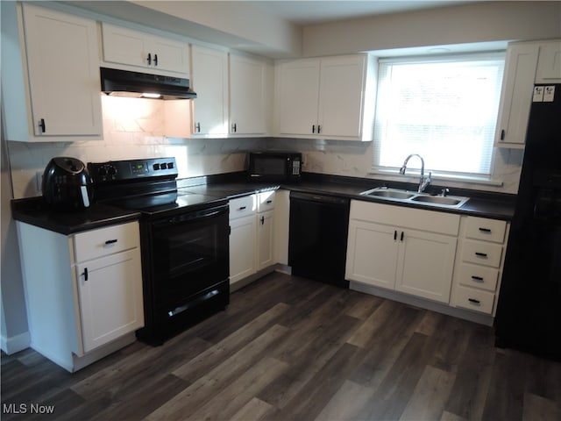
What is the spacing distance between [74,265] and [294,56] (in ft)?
9.19

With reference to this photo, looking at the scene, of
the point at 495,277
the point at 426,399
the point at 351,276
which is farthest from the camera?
the point at 351,276

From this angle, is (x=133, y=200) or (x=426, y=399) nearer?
(x=426, y=399)

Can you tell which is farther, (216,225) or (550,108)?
(216,225)

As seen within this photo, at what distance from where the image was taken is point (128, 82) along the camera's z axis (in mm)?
2609

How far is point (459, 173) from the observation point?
11.7 ft

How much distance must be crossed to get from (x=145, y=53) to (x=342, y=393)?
2.56 m

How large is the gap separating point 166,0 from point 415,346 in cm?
284

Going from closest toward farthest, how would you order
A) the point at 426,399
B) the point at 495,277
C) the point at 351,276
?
the point at 426,399
the point at 495,277
the point at 351,276

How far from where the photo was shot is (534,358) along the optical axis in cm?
266

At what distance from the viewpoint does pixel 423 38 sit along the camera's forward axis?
127 inches

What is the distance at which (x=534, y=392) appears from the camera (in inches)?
90.9

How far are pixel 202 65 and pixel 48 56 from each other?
1232 millimetres

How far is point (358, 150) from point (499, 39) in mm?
1528

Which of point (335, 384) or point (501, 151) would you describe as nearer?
point (335, 384)

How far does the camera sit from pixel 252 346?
8.86ft

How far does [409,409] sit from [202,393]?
1.15 meters

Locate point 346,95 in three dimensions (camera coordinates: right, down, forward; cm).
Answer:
(62, -109, 371)

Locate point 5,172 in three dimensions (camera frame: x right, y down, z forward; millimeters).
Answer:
(-1667, -231, 2387)

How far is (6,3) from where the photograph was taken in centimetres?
210

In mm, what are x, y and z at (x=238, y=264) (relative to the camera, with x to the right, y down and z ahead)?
(-368, 476, 3473)

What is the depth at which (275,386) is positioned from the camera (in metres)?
2.31

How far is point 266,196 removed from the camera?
12.1 ft
